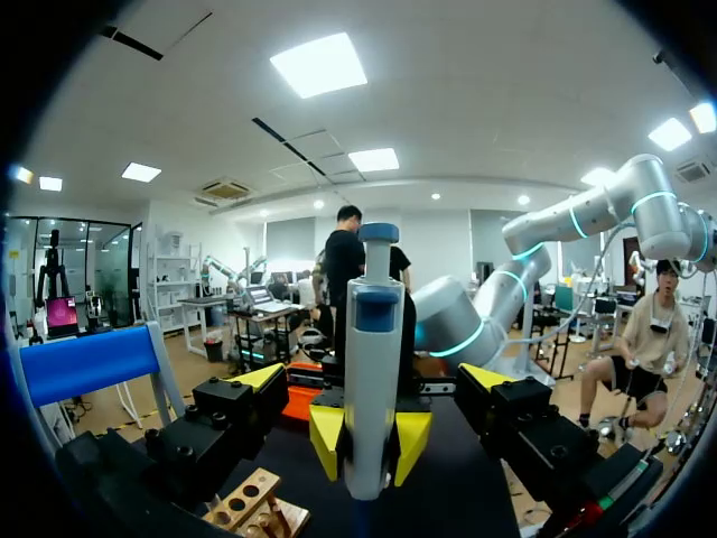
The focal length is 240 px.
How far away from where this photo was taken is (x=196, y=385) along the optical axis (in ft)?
5.721

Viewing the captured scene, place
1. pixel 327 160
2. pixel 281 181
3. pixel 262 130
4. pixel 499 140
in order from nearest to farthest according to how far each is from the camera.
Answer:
pixel 262 130 < pixel 499 140 < pixel 327 160 < pixel 281 181

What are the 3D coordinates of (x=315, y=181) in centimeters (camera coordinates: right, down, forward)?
(-90.5, -166.2, 370.5)

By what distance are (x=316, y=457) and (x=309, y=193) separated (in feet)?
13.821

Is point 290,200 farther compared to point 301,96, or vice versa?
point 290,200

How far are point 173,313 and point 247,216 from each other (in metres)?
2.875

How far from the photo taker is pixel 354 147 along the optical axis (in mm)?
2630

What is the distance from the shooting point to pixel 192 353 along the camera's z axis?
249.6cm

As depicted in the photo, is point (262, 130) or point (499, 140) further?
point (499, 140)

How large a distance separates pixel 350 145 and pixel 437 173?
5.114 feet

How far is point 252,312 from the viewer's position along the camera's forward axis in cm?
195.7

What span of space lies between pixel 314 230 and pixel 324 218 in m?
0.395

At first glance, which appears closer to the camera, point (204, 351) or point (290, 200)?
point (204, 351)

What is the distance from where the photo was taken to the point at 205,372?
2.057 metres

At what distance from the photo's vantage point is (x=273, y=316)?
1933 millimetres

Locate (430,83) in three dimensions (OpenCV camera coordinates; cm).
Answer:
(50.5, -160.6, 140.8)

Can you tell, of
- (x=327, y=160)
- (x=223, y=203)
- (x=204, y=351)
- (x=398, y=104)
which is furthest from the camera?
(x=223, y=203)

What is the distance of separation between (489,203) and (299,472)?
5.237 m

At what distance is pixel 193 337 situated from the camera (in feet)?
9.697

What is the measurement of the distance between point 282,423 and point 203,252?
515.9 cm

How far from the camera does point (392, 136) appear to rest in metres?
2.357

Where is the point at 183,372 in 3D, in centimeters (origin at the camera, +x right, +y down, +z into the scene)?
(-209.7, 105.2, 192.1)

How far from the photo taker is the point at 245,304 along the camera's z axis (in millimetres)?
2024
